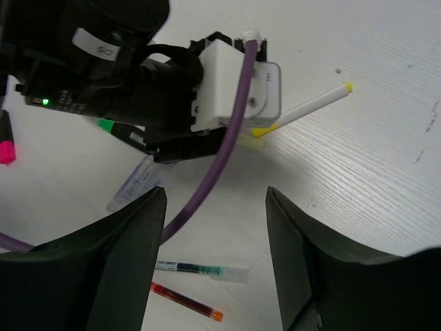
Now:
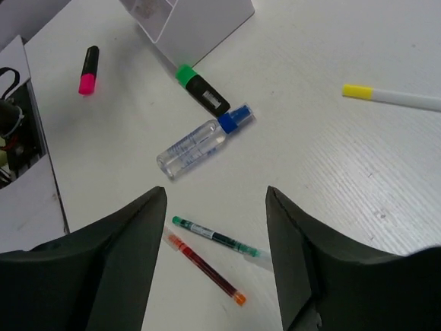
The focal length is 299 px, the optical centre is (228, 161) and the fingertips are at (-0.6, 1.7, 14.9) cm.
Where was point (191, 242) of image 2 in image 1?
[159, 279]
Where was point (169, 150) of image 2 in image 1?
[115, 197]
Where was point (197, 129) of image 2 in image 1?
[135, 169]
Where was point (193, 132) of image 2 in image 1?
[133, 173]
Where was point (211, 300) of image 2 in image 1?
[193, 325]
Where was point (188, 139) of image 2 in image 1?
[131, 181]
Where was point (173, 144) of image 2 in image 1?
[118, 191]
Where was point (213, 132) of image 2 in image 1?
[152, 166]
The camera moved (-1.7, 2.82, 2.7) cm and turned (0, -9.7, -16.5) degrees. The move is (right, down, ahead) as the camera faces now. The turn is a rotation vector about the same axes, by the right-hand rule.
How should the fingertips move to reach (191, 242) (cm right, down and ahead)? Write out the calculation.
In image 1: (159, 279)
Lens distortion: small
Corrected for the turn = (159, 279) rotated by (0, 9.7, 16.5) degrees = (181, 259)
Disparity in y = 259 − 242 = 17 px
Pixels from centre = 259 − 161 = 98 px
Depth = (focal length × move down − pixels from centre × move ahead) / disparity = (299 × 2.82 − 98 × 2.7) / 17 = (843.18 − 264.6) / 17 = 578.58 / 17 = 34.0 cm
Right of the camera = (x − centre x) × depth / focal length = (191 − 228) × 34.0 / 299 = -4.2 cm
Down from the camera = (y − centre y) × depth / focal length = (242 − 161) × 34.0 / 299 = 9.2 cm
Offset = (right, down, depth) − fingertips = (-4.2, 9.2, 34.0) − (-0.6, 1.7, 14.9) = (-3.6, 7.5, 19.1) cm
Between the fingers? no
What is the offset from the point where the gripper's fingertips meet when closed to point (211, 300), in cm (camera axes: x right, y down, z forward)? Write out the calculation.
In image 1: (193, 325)
Lens distortion: small, but the point shifts too little to triangulate reliably
Depth ≈ 30.8 cm
Right of the camera = (x − centre x) × depth / focal length = (211 − 228) × 30.8 / 299 = -1.8 cm
Down from the camera = (y − centre y) × depth / focal length = (300 − 161) × 30.8 / 299 = 14.3 cm
Offset = (right, down, depth) − fingertips = (-1.8, 14.3, 30.8) − (-0.6, 1.7, 14.9) = (-1.2, 12.6, 15.9) cm
Between the fingers? no
